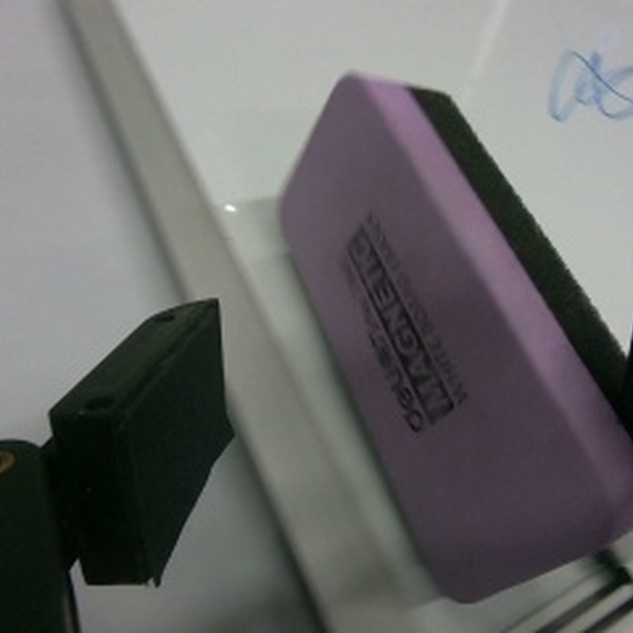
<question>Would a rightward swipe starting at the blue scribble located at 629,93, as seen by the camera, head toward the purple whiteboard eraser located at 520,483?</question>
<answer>no</answer>
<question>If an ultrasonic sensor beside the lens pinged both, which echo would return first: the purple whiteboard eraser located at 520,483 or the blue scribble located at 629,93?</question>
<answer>the purple whiteboard eraser</answer>
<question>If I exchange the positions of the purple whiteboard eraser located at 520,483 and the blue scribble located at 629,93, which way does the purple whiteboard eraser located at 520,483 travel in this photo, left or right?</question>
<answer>right</answer>
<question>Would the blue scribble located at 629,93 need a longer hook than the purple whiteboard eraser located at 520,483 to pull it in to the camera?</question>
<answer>yes</answer>
